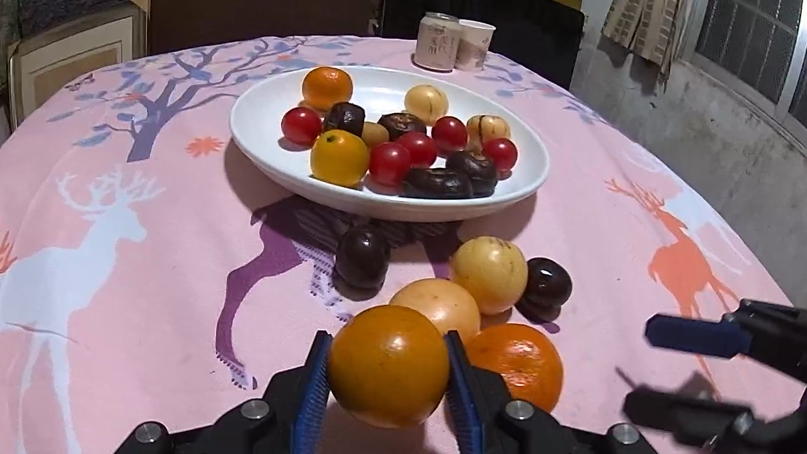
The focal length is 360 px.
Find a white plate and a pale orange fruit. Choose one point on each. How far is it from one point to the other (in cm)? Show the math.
White plate: at (262, 124), depth ≈ 27.3 cm
Pale orange fruit: at (441, 307), depth ≈ 15.3 cm
Gap in the image plane ≈ 18.0 cm
Depth gap = 27.3 - 15.3 = 12.0 cm
Total distance = √(gap in the image plane² + depth gap²) = √(18.0² + 12.0²) = 21.6 cm
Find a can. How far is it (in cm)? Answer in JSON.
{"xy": [438, 40], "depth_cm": 47.6}
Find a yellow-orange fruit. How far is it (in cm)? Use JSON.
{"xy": [390, 375], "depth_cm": 9.2}
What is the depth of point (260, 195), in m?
0.230
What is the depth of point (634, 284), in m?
0.218
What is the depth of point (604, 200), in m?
0.295
